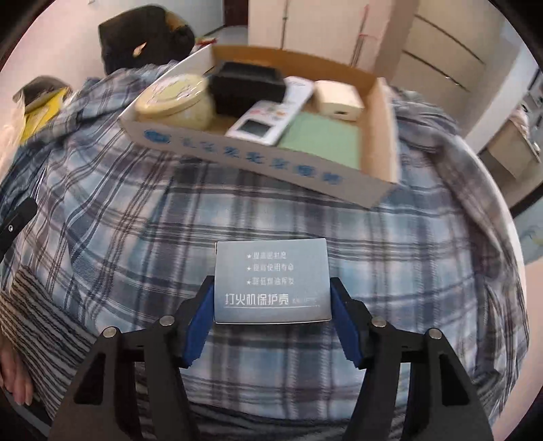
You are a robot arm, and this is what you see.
[request] Which direction, left or right, would you tug the round cream tin at (176, 98) to get it nearer the middle of the image? Answer in JSON.
[reply] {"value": "right"}
[request] Where would the round cream tin at (176, 98) land, top or bottom, once the image is given a quarter-turn clockwise? Answer in JSON.
[reply] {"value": "top"}
